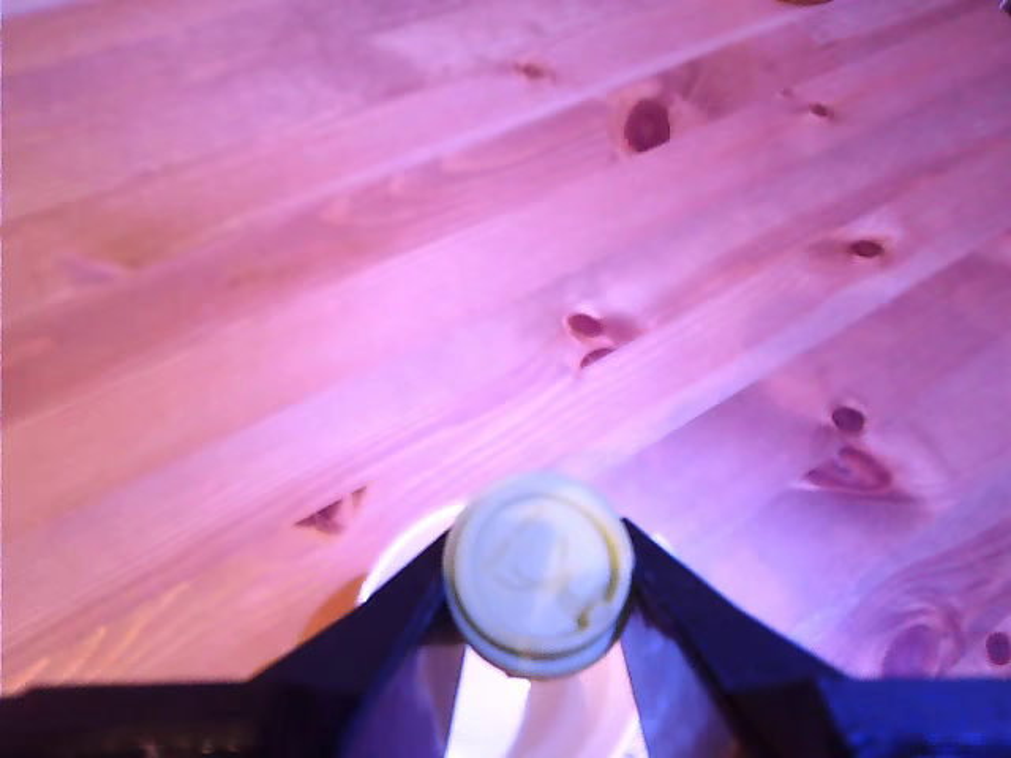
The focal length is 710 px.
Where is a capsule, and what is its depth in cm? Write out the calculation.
Location: (539, 575)
Edge pixels: (538, 474), (538, 678)
Size in pixels = 678 - 474 = 204 px
Actual size ≈ 3.2 cm
Distance = focal length * actual size / size in pixels = 710 * 3.2 / 204 = 11.1 cm
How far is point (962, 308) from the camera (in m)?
0.372
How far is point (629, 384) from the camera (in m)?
0.328
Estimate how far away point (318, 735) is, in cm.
6.1
